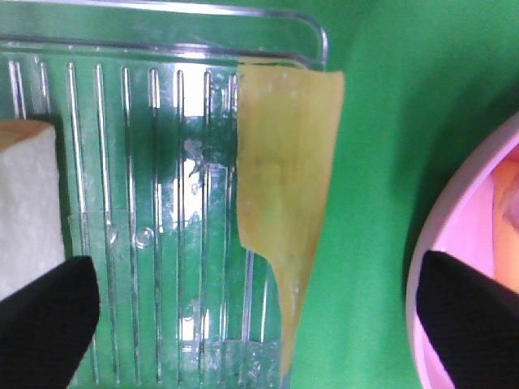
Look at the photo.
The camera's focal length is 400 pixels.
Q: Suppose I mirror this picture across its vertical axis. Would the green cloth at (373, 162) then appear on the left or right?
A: left
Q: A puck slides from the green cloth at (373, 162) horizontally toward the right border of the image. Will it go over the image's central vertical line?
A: no
